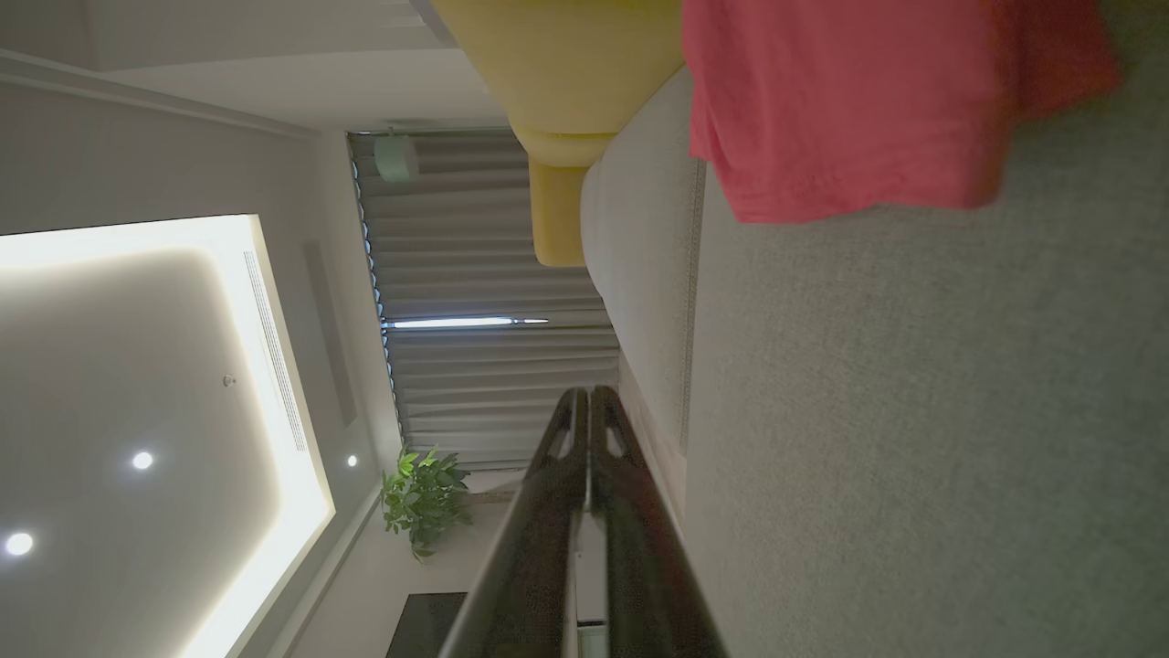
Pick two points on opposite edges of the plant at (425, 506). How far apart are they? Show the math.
Actual size ≈ 69.9 cm
Edge pixels: (422, 461), (429, 555)
Size in the image = √((429 − 422)² + (555 − 461)²) = 94 px
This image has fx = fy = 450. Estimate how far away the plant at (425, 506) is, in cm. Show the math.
Distance from the camera = focal length × actual size / size in the image = 450 × 69.9 / 94 = 334.6 cm
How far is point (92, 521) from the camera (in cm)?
180.9
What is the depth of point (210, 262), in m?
2.435
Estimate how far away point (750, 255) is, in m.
0.261
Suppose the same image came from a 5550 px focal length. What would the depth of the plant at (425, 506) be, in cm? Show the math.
Distance from the camera = focal length × actual size / size in the image = 5550 × 69.9 / 94 = 4127.1 cm
